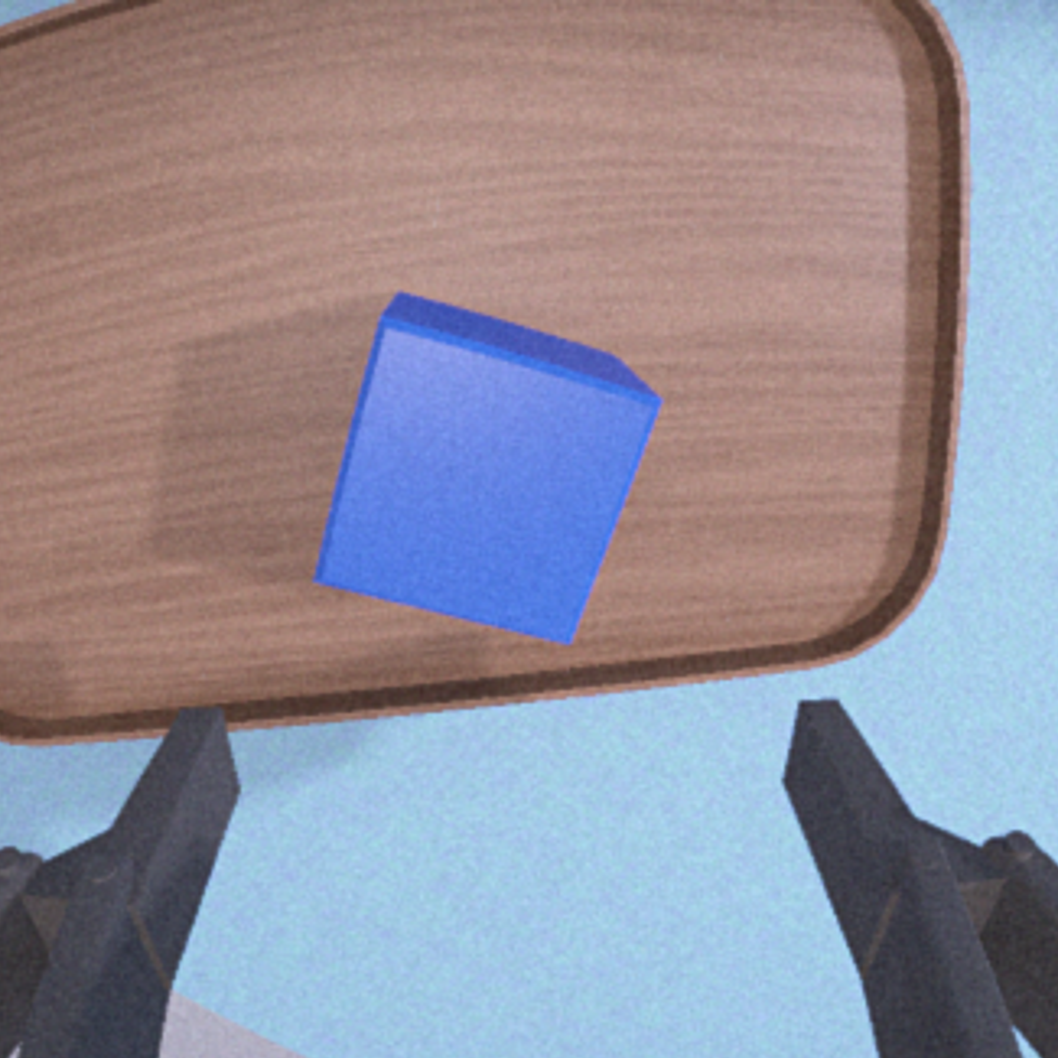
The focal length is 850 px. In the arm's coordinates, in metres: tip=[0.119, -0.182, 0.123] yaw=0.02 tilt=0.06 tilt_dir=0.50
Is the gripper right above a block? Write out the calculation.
Block: at (483, 470)
Going straight down, the gripper lands at: (494, 604)
Gap right in the image ~ -0.003 m
Gap up in the image ~ 0.044 m
Image right, in the arm's axes = (cos(yaw), sin(yaw)) = (cos(0.02), sin(0.02)) = (1.000, 0.020)
Image up, in the arm's axes = (-sin(yaw), cos(yaw)) = (-0.020, 1.000)
Move = gap right * image right + gap up * image up = -0.003 * (1.000, 0.020) + 0.044 * (-0.020, 1.000) = (-0.004, 0.044) m
New position = tip + move = (0.119, -0.182) + (-0.004, 0.044) = (0.115, -0.138) m
Length of the move = sqrt((-0.004)**2 + 0.044**2) = 0.044 m
Lined up (within 0.02 m)? 0.044 >= 0.02, so no
